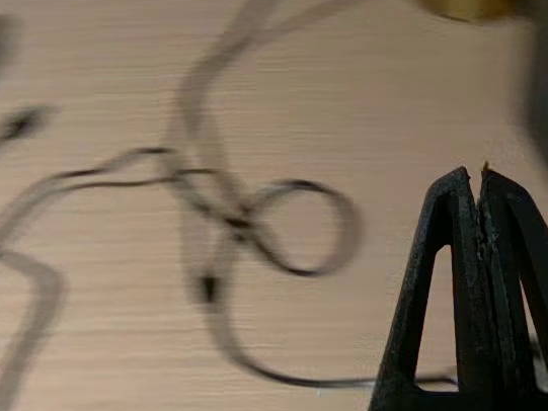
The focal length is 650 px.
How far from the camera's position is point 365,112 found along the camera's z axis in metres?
0.441

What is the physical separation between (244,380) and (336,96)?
20.1cm

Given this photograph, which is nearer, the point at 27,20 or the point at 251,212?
the point at 251,212

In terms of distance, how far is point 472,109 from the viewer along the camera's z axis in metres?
0.420

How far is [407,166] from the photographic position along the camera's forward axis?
409 millimetres

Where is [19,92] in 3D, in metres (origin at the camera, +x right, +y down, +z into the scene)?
(-0.180, -0.082, 0.528)

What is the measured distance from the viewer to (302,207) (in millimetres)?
412

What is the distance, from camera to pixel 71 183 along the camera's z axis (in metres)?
0.468

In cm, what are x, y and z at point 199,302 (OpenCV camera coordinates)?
(-4.1, 5.6, 39.5)

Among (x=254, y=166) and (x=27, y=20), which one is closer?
(x=254, y=166)

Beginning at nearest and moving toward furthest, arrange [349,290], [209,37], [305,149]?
1. [349,290]
2. [305,149]
3. [209,37]

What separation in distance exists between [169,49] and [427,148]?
0.713 feet

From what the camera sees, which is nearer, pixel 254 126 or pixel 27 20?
pixel 254 126

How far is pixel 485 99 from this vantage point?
1.385ft

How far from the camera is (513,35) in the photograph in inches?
17.57

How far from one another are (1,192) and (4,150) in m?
0.037

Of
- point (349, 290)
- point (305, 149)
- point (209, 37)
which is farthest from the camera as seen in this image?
point (209, 37)

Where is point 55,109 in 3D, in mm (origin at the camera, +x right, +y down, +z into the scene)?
(-150, -68, 510)

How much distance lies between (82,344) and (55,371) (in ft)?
0.062

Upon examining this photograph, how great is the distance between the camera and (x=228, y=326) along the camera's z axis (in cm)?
38.2

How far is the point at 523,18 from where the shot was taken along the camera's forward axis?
452mm

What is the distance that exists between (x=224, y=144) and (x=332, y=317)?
0.491 ft

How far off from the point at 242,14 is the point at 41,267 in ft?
0.766
